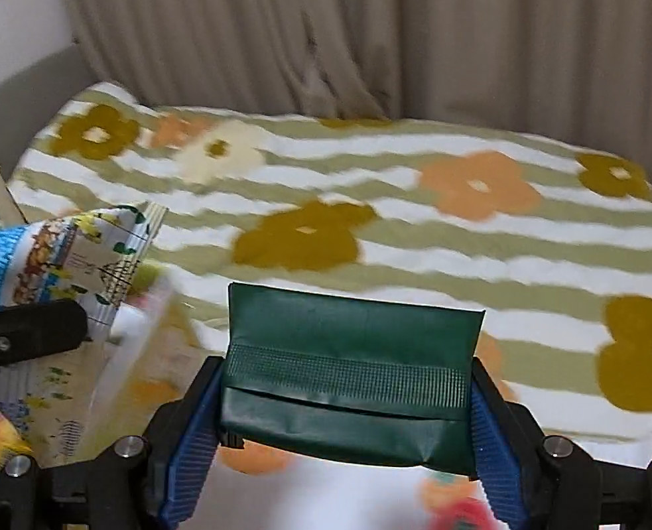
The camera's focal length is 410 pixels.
Q: Report the point-to-point distance between the point at 44,114 and the striped flower quilt at 406,232.
A: ~1.301 metres.
Q: how far away is the point at 369,429 from the camera in this shot
A: ~0.096 metres.
Q: What depth does the camera see the flat dark green packet at 349,378 at?
A: ~0.103 metres.
Q: Tell me the distance from the viewpoint to the point at 44,114.
A: ~1.122 metres.
Q: How far apart are the flat dark green packet at 349,378 and the point at 271,166 in real space, point to point?
A: ~0.977 metres.
